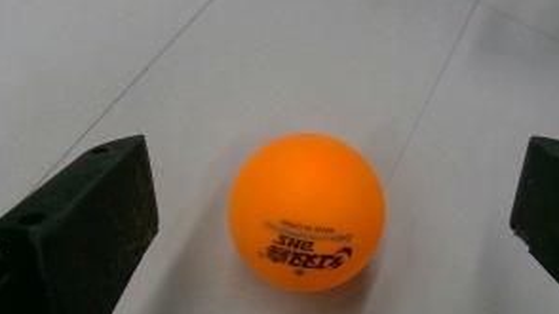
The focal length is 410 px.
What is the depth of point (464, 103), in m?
0.157
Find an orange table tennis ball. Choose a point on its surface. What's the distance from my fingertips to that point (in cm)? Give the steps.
Where the fingertips would meet: at (325, 174), depth: about 10.8 cm
Orange table tennis ball: at (307, 196), depth: about 9.0 cm
Ahead = object depth - fingertip depth = 9.0 - 10.8 = -1.8 cm
Right of the fingertips: about -0.5 cm
Down from the fingertips: about 0.6 cm
Total distance = sqrt(ahead^2 + right^2 + down^2) = sqrt((-1.8)^2 + (-0.5)^2 + 0.6^2) = 2.0 cm
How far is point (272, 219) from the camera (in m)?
0.090
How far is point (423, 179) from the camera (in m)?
0.141
